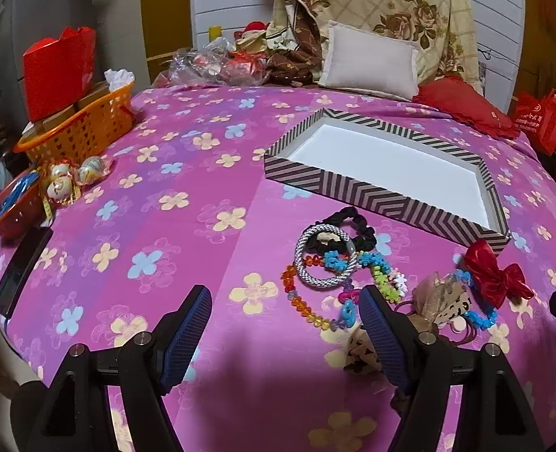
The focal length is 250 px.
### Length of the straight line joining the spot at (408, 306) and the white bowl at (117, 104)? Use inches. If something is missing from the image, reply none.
none

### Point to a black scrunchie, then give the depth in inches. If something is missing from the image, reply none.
(359, 227), 9.5 inches

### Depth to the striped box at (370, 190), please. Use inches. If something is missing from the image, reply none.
10.1 inches or so.

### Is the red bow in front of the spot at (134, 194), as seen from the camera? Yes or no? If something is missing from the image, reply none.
yes

